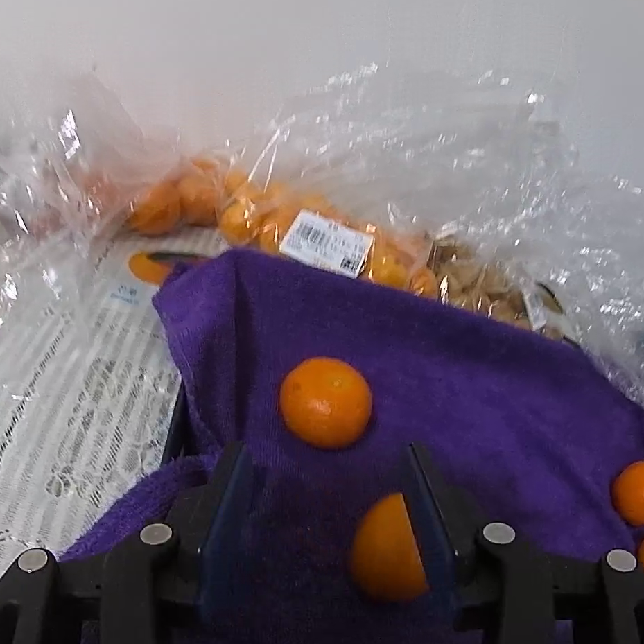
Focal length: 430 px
### I'm curious, is the big orange at (324, 396) wider than 19 millimetres?
(A) No
(B) Yes
B

### Imagine someone sliding the big orange at (324, 396) over to the purple towel at (520, 421). Right or left, in the image?
(A) left
(B) right
B

